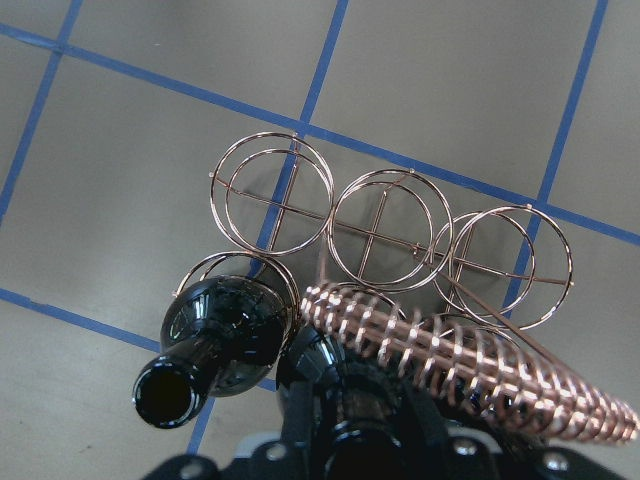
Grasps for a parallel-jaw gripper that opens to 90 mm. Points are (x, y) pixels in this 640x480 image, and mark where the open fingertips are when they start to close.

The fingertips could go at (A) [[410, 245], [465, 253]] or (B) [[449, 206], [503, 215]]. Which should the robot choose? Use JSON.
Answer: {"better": "A", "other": "finger_hits_object"}

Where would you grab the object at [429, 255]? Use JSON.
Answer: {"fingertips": [[432, 233], [480, 234]]}

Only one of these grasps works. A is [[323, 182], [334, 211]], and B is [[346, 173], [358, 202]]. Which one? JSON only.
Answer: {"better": "B", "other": "misses"}

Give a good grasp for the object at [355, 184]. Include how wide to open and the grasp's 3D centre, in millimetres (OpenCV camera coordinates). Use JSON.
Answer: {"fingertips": [[352, 169], [365, 200]], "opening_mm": 32, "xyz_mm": [31, -49, 434]}

